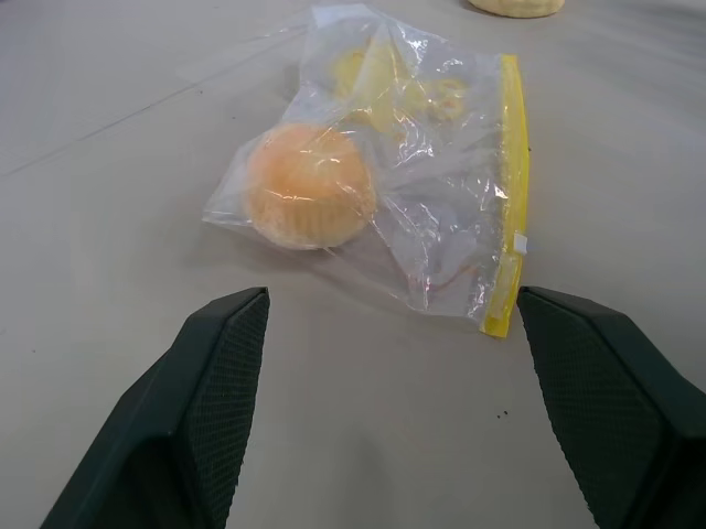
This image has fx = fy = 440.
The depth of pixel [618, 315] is 0.074 metres.
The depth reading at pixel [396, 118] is 0.229 metres.
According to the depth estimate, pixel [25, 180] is 0.228 metres from the camera.
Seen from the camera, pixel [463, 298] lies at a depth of 0.176 metres.
